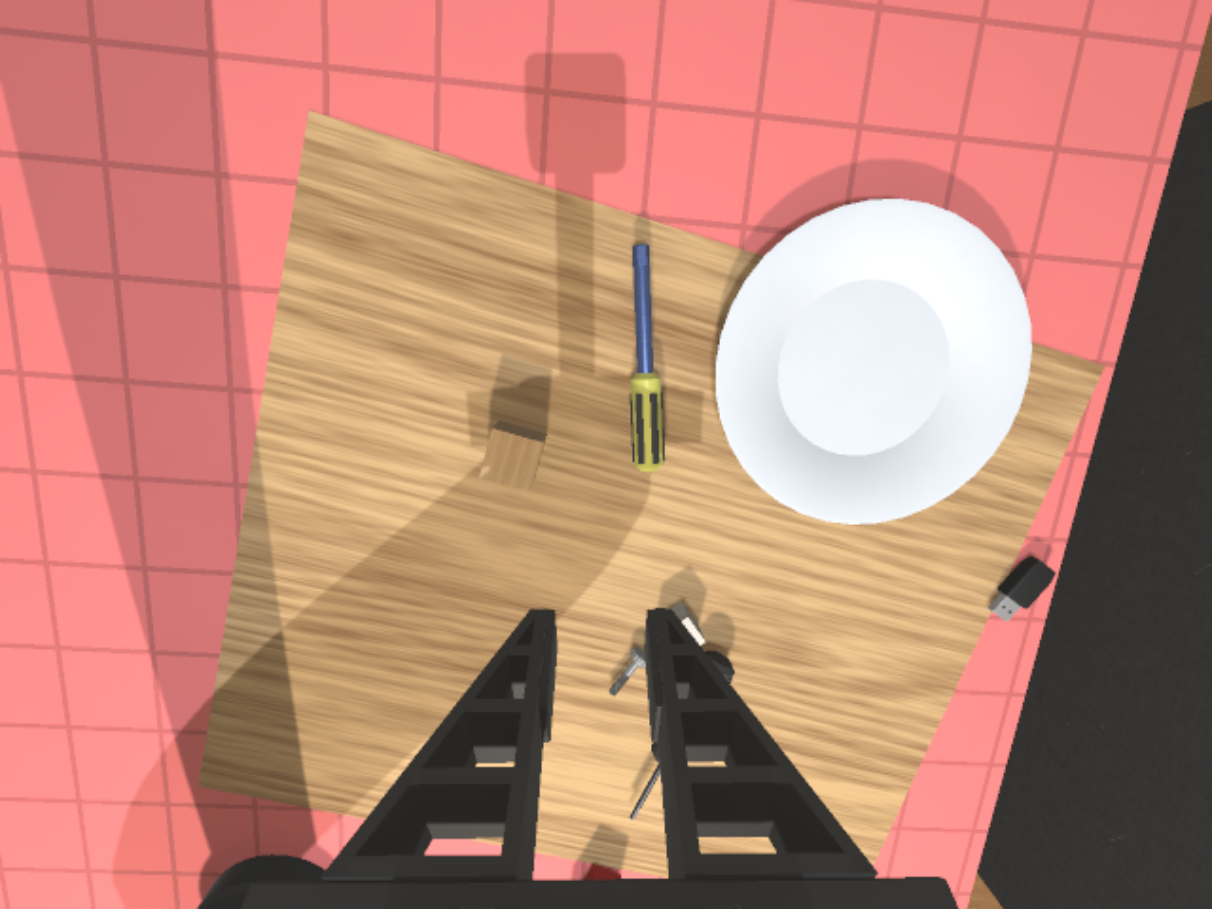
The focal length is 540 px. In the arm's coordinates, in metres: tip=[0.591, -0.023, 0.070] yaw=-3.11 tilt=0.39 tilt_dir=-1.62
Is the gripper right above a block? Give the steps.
Block: at (512, 455)
Going straight down, the gripper lands at: (590, 468)
Gap right in the picture: about -0.039 m
Gap up in the picture: about 0.012 m
Picture right, in the arm's axes = (cos(yaw), sin(yaw)) = (cos(-3.11), sin(-3.11)) = (-1.000, -0.032)
Picture up, in the arm's axes = (-sin(yaw), cos(yaw)) = (0.032, -1.000)
Move = gap right * picture right + gap up * picture up = -0.039 * (-1.000, -0.032) + 0.012 * (0.032, -1.000) = (0.039, -0.011) m
Goal = tip + move = (0.591, -0.023) + (0.039, -0.011) = (0.630, -0.034) m
Length of the move = sqrt(0.039^2 + (-0.011)^2) = 0.041 m
Lined up (within 0.02 m)? 0.041 >= 0.02, so no
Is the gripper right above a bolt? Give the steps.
Bolt: at (629, 669)
Going straight down, the gripper lands at: (590, 468)
Gap right in the picture: about 0.021 m
Gap up in the picture: about -0.118 m
Picture right, in the arm's axes = (cos(yaw), sin(yaw)) = (cos(-3.11), sin(-3.11)) = (-1.000, -0.032)
Picture up, in the arm's axes = (-sin(yaw), cos(yaw)) = (0.032, -1.000)
Move = gap right * picture right + gap up * picture up = 0.021 * (-1.000, -0.032) + (-0.118) * (0.032, -1.000) = (-0.025, 0.117) m
Goal = tip + move = (0.591, -0.023) + (-0.025, 0.117) = (0.566, 0.094) m
Length of the move = sqrt((-0.025)^2 + 0.117^2) = 0.120 m
Lined up (within 0.02 m)? 0.120 >= 0.02, so no
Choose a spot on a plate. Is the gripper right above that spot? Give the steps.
Plate: at (873, 360)
Going straight down, the gripper lands at: (590, 468)
Gap right in the picture: about 0.149 m
Gap up in the picture: about 0.057 m
Picture right, in the arm's axes = (cos(yaw), sin(yaw)) = (cos(-3.11), sin(-3.11)) = (-1.000, -0.032)
Picture up, in the arm's axes = (-sin(yaw), cos(yaw)) = (0.032, -1.000)
Move = gap right * picture right + gap up * picture up = 0.149 * (-1.000, -0.032) + 0.057 * (0.032, -1.000) = (-0.147, -0.062) m
Goal = tip + move = (0.591, -0.023) + (-0.147, -0.062) = (0.444, -0.085) m
Length of the move = sqrt((-0.147)^2 + (-0.062)^2) = 0.160 m
Lined up (within 0.02 m)? 0.160 >= 0.02, so no
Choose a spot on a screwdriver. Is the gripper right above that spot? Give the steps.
Screwdriver: at (644, 379)
Going straight down, the gripper lands at: (590, 468)
Gap right in the picture: about 0.027 m
Gap up in the picture: about 0.048 m
Picture right, in the arm's axes = (cos(yaw), sin(yaw)) = (cos(-3.11), sin(-3.11)) = (-1.000, -0.032)
Picture up, in the arm's axes = (-sin(yaw), cos(yaw)) = (0.032, -1.000)
Move = gap right * picture right + gap up * picture up = 0.027 * (-1.000, -0.032) + 0.048 * (0.032, -1.000) = (-0.025, -0.049) m
Goal = tip + move = (0.591, -0.023) + (-0.025, -0.049) = (0.566, -0.072) m
Length of the move = sqrt((-0.025)^2 + (-0.049)^2) = 0.055 m
Lined up (within 0.02 m)? 0.055 >= 0.02, so no
